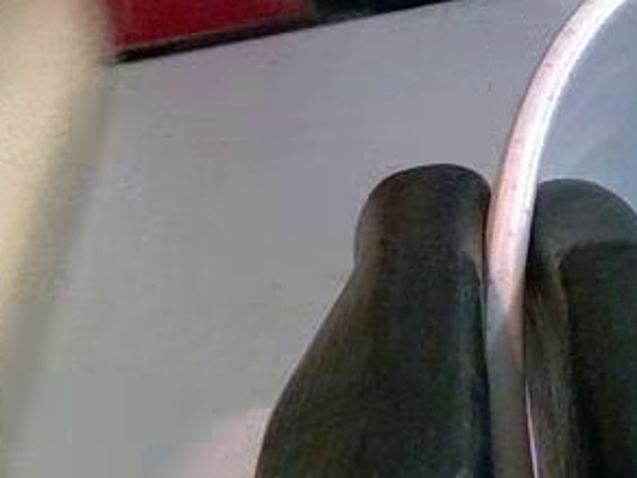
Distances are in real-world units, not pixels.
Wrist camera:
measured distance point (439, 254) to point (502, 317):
8 millimeters
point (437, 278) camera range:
71 millimeters
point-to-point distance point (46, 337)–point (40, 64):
169 millimeters
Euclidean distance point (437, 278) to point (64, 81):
487 millimeters
